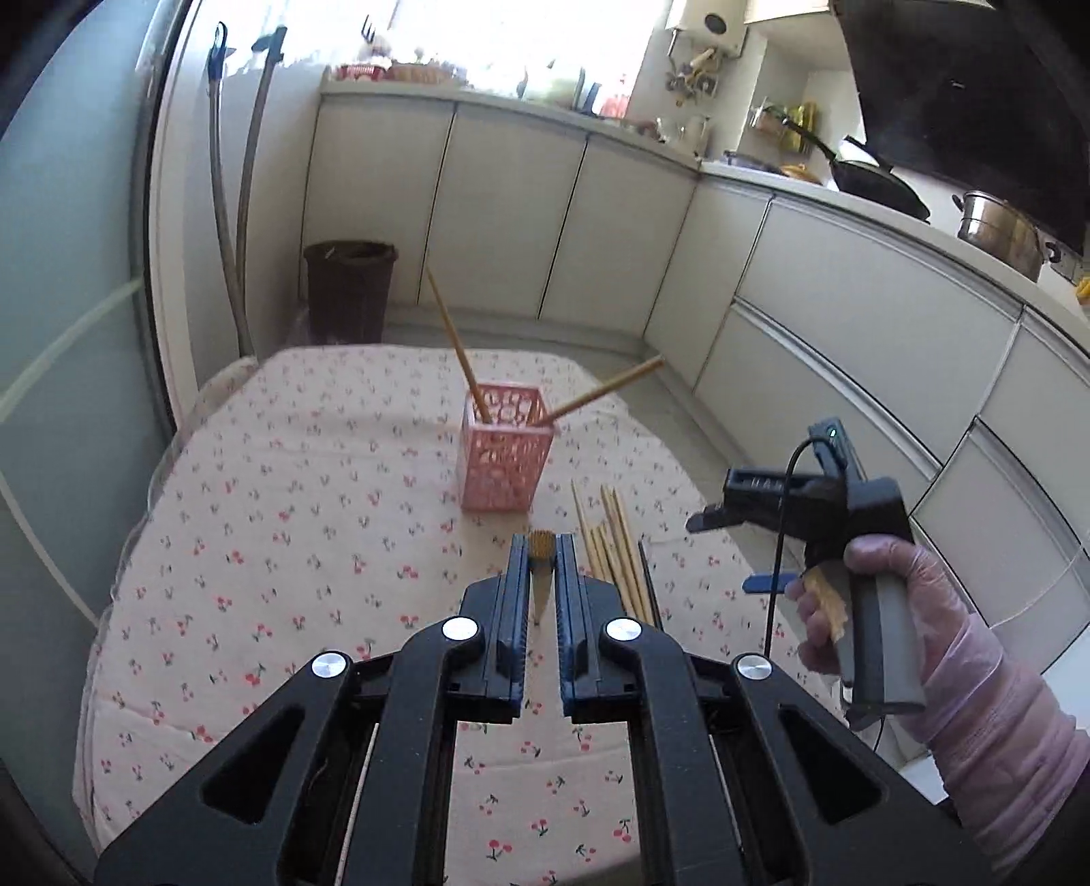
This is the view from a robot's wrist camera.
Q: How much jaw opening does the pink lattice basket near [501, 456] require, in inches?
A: 3.0 inches
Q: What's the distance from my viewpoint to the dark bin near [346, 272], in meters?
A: 0.863 meters
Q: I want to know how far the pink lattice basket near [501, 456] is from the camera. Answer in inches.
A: 14.1 inches
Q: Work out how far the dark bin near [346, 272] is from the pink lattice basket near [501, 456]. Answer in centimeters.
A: 79.0 centimeters
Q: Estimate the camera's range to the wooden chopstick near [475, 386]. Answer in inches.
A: 14.6 inches
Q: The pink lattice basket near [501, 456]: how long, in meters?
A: 0.121 meters
